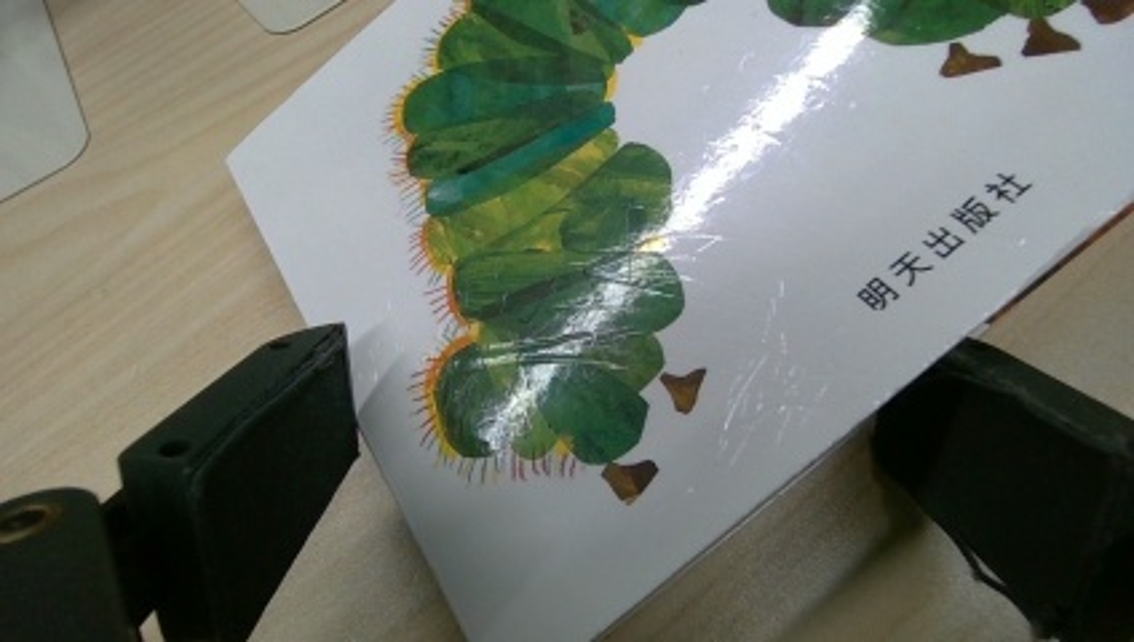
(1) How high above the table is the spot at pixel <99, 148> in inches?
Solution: Around 0.0 in.
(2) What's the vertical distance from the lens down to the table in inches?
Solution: Around 4.1 in.
